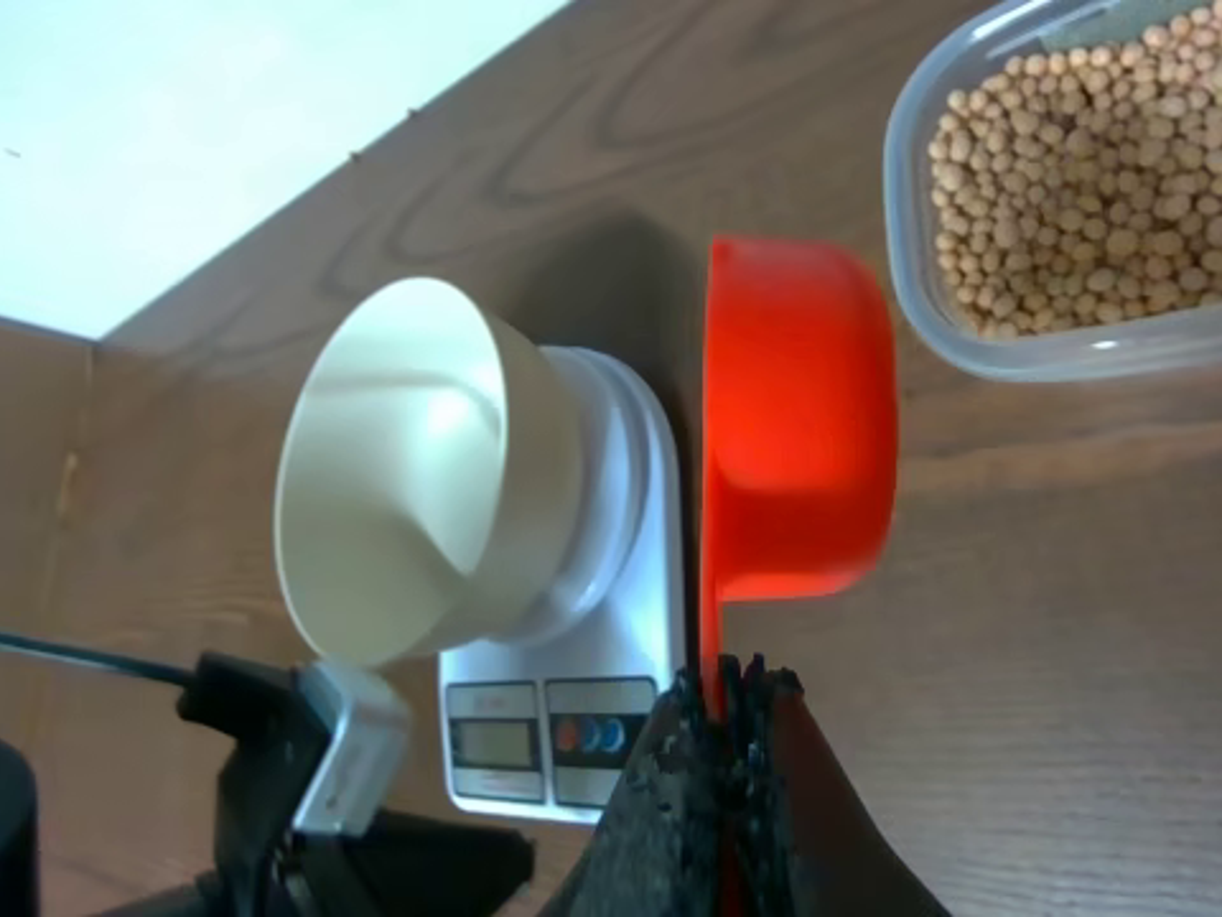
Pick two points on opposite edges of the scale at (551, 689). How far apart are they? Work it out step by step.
Actual size ≈ 20.7 cm
Edges: (510, 814), (651, 394)
Size in the image = √((651 − 510)² + (814 − 394)²) = 443 px
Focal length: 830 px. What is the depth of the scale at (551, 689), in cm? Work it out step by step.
Distance from the camera = focal length × actual size / size in the image = 830 × 20.7 / 443 = 38.8 cm
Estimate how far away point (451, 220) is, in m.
0.54
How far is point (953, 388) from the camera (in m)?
0.31
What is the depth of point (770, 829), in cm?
6.4
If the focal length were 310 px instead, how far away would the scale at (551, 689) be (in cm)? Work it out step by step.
Distance from the camera = focal length × actual size / size in the image = 310 × 20.7 / 443 = 14.5 cm
